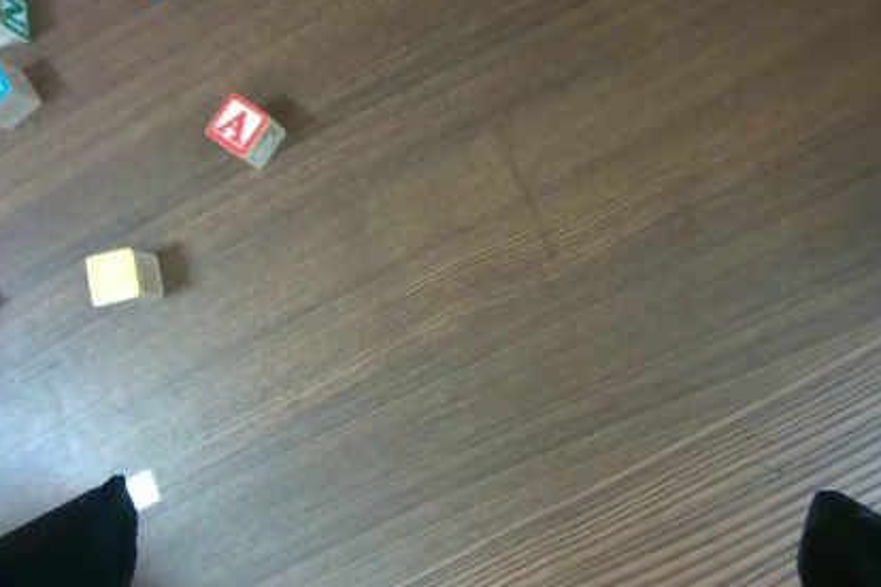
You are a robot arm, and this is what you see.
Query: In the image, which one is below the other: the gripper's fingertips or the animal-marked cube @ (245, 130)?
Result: The gripper's fingertips appear below the animal-marked cube @ (245, 130) in the image.
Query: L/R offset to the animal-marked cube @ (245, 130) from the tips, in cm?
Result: That's 13.6cm left.
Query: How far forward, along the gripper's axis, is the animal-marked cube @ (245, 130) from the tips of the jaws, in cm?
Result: Around 33.9cm to go.
